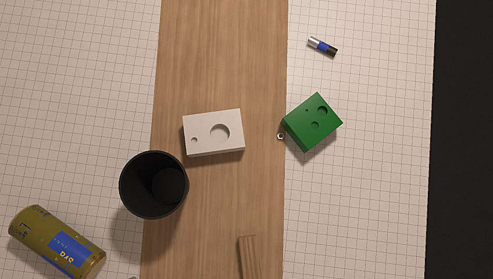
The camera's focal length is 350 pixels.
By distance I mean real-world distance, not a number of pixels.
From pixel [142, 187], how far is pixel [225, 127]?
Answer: Approx. 15 centimetres.
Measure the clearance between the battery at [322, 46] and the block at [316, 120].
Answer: Approx. 8 centimetres.
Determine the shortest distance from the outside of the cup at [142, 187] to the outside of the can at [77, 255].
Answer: Approx. 9 centimetres.
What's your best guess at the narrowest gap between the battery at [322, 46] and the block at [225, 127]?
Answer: Approx. 16 centimetres.
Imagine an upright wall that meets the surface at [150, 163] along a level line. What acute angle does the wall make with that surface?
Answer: Approx. 7 degrees.
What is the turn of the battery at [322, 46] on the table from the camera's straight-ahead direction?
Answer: Approx. 67 degrees.
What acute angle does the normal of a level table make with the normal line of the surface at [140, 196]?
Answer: Approx. 83 degrees.
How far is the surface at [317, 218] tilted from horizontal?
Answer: Approx. 0 degrees.
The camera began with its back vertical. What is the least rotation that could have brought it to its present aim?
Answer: Approx. 81 degrees.
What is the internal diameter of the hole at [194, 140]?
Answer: Approx. 1 centimetre.
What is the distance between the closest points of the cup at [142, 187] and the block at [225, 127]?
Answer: Approx. 2 centimetres.
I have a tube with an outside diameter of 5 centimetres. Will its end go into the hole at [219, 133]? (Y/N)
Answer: N.
